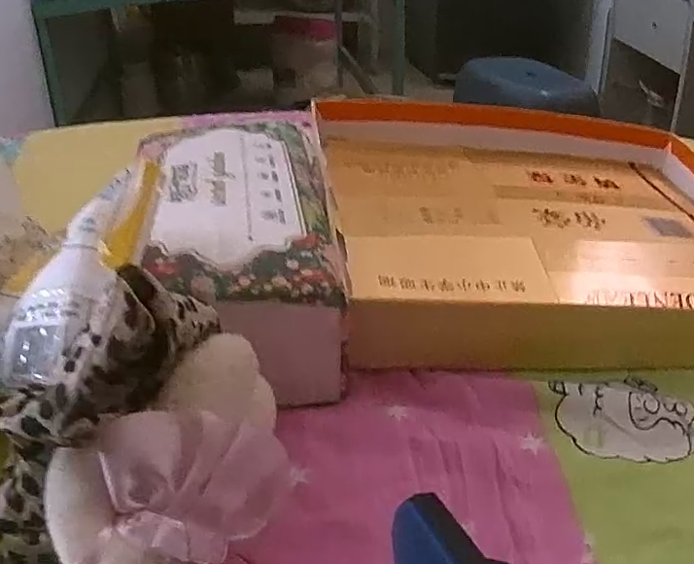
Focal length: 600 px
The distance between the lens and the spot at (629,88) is 58.0 inches.
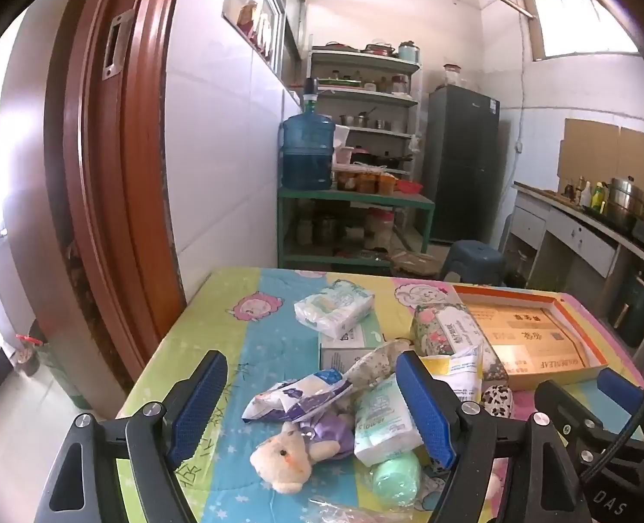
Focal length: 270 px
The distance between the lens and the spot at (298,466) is 6.4 inches.
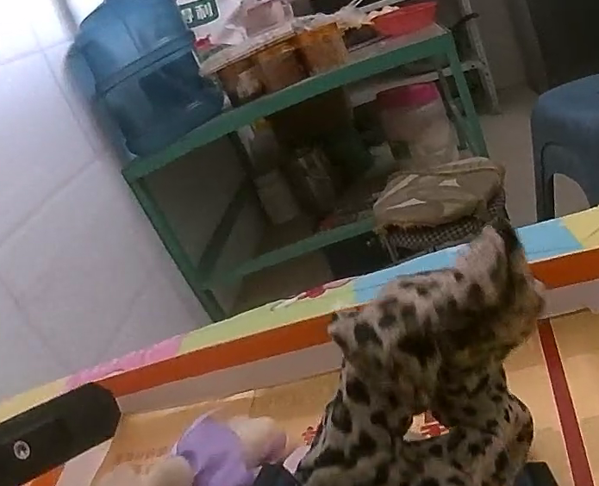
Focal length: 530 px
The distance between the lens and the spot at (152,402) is 11.5 inches.
